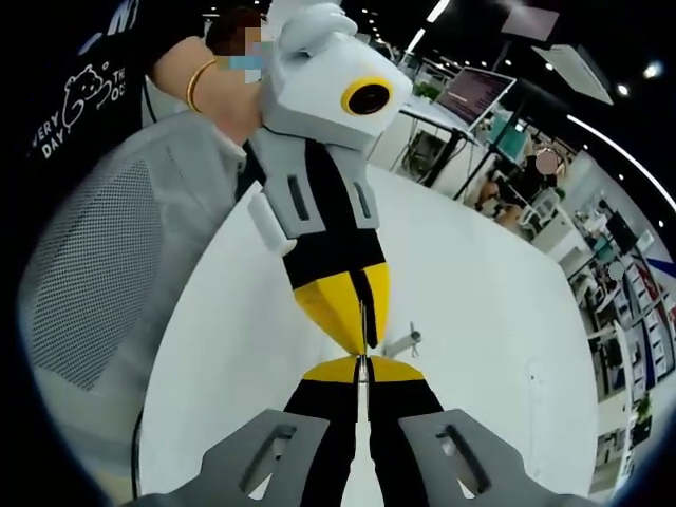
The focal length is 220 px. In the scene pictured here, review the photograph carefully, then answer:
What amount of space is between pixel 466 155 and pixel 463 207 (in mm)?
1572

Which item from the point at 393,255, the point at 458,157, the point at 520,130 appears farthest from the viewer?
the point at 458,157

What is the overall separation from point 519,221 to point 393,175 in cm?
206.6

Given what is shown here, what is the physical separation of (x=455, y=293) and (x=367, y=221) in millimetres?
283

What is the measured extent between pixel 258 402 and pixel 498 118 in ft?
7.221

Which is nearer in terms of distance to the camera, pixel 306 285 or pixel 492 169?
pixel 306 285

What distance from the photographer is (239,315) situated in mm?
219

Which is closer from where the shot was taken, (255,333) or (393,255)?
(255,333)

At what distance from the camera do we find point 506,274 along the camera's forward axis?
1.473ft

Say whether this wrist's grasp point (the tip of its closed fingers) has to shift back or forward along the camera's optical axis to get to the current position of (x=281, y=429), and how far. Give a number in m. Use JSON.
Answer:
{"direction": "back", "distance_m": 0.077}

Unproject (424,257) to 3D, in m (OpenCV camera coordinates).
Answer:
(0.126, -0.002, 0.375)

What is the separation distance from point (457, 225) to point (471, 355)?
31.5 cm

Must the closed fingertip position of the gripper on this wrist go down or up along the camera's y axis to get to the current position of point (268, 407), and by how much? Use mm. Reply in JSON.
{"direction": "down", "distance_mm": 82}

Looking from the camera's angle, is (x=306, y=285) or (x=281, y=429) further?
(x=306, y=285)

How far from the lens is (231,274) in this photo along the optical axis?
0.801ft

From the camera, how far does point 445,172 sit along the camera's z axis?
6.311ft

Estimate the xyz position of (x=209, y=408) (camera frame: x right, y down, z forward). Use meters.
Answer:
(-0.136, 0.144, 0.147)

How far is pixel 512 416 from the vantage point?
224mm

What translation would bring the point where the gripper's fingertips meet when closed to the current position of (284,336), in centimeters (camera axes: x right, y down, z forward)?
(-7.5, 2.2, 9.8)

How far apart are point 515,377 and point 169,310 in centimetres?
56.9

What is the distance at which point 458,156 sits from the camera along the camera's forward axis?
5.759 feet

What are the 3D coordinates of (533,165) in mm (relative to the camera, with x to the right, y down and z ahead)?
(1757, -897, 1483)

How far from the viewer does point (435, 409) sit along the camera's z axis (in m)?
0.058

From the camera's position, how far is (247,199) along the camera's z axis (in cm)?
32.6

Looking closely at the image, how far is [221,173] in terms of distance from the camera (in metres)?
0.288

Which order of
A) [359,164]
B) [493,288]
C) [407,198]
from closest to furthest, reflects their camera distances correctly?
[359,164] → [493,288] → [407,198]

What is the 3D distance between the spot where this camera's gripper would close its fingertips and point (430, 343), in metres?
0.187
